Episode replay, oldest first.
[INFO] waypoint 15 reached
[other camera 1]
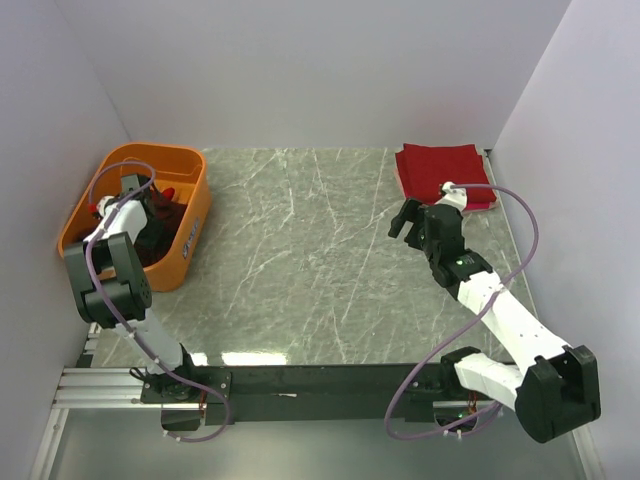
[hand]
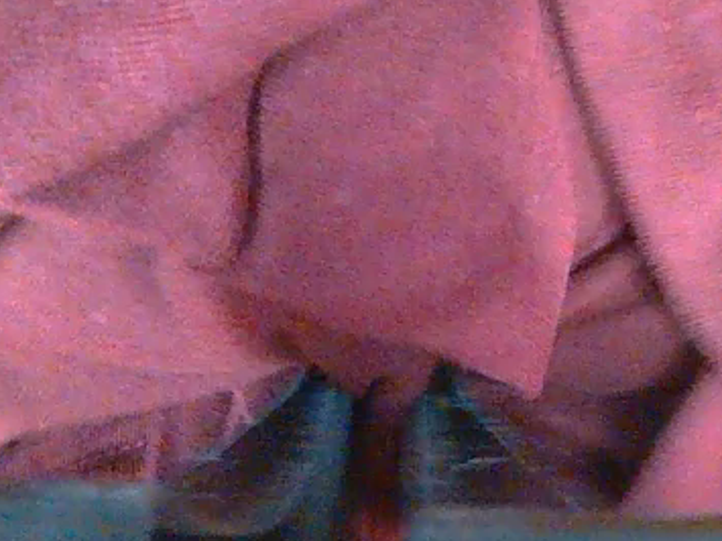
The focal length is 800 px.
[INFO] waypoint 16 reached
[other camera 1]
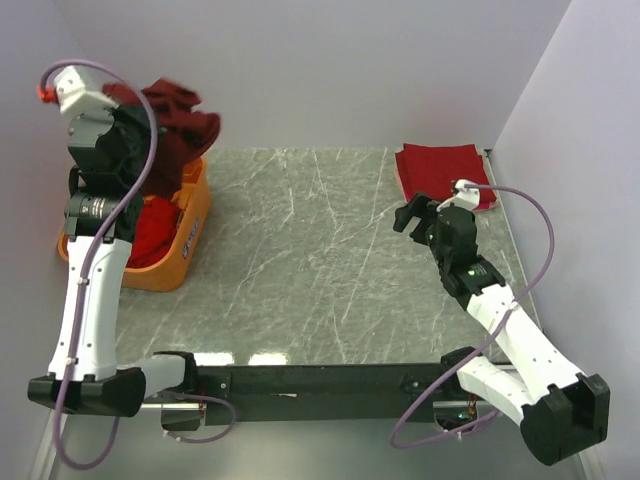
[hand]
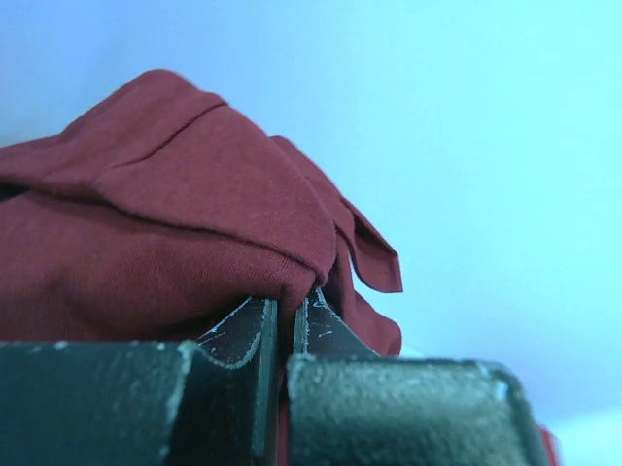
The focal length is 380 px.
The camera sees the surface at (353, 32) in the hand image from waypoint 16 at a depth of 429 millimeters.
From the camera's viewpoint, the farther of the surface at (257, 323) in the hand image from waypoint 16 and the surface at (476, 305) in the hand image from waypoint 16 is the surface at (476, 305) in the hand image from waypoint 16.
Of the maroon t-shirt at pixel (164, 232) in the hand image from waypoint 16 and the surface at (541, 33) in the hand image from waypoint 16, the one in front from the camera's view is the maroon t-shirt at pixel (164, 232) in the hand image from waypoint 16.
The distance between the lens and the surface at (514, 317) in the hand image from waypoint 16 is 699 millimeters.
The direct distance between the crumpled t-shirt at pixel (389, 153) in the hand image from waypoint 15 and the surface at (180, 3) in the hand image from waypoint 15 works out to 33 millimeters.
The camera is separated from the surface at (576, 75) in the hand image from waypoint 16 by 412 millimeters.
